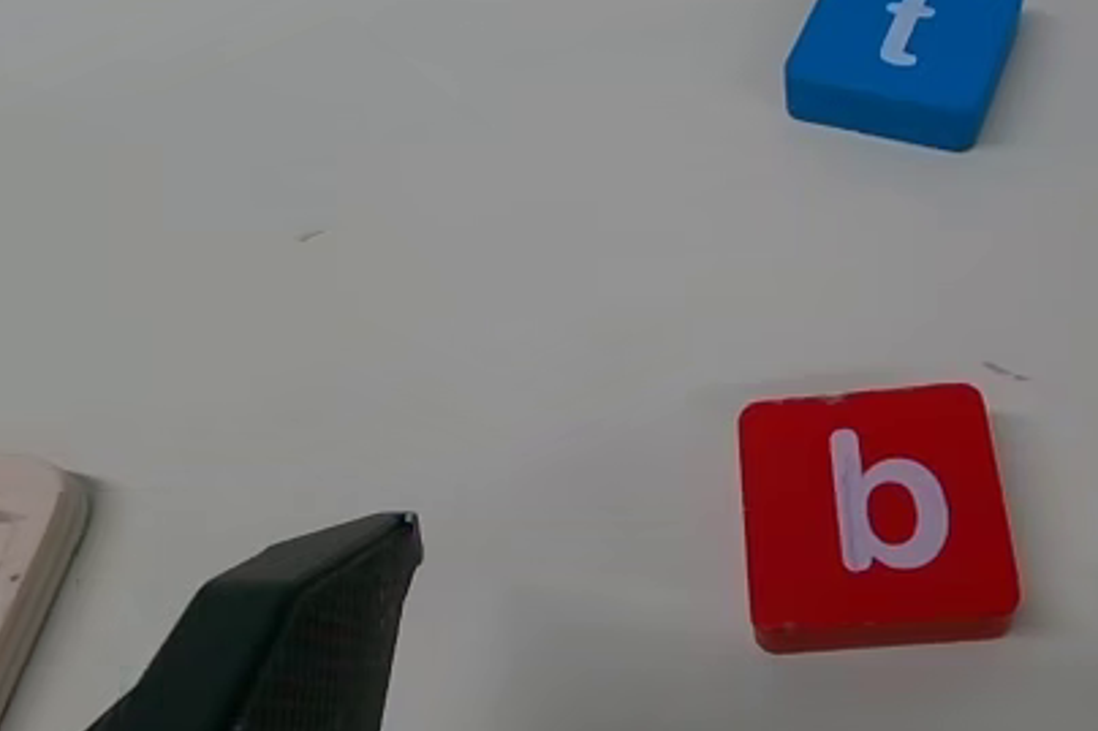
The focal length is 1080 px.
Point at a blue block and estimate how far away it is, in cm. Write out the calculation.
Pixel: (898, 55)
Edge pixels: (805, 26), (1002, 67)
Size in pixels = √((1002 - 805)² + (67 - 26)²) = 201 px
Physical size ≈ 3.2 cm
Distance = focal length · physical size / size in pixels = 1080 · 3.2 / 201 = 17.2 cm
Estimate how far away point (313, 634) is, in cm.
7.6
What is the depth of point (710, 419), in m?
0.15
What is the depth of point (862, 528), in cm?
13.3
